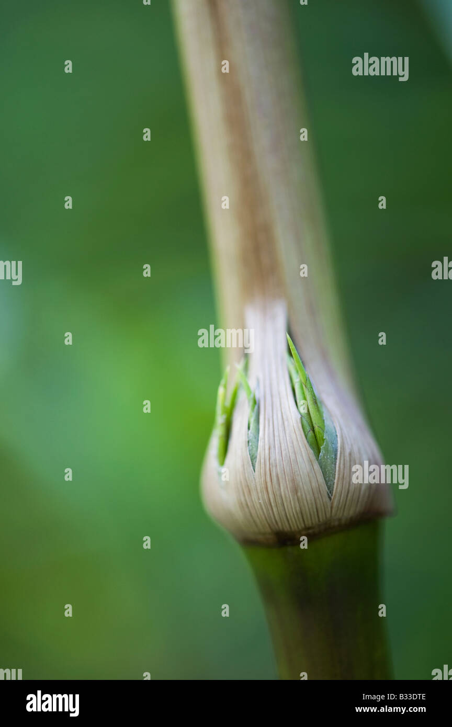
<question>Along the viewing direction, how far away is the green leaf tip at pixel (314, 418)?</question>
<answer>9.8 cm.</answer>
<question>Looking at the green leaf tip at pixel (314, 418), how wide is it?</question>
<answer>0.3 cm.</answer>
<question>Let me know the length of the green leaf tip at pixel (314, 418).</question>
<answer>1.7 cm.</answer>
